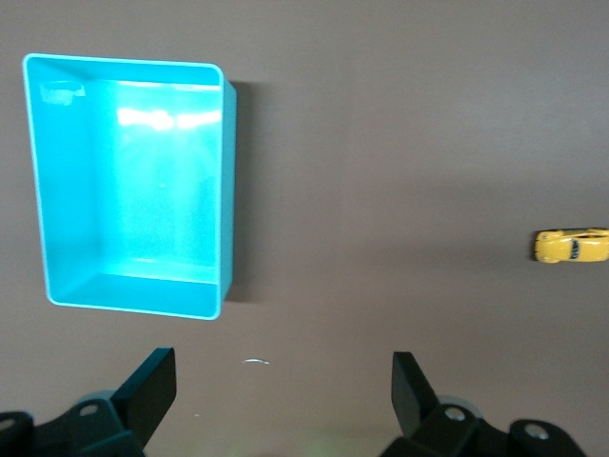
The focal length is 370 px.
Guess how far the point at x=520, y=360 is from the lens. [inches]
23.3 in
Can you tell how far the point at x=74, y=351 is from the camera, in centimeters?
63.4 cm
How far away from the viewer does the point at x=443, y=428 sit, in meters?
0.100 m
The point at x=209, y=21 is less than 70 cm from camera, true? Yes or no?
yes
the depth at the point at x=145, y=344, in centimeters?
62.3 cm
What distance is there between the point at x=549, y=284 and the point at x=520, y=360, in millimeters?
134 mm
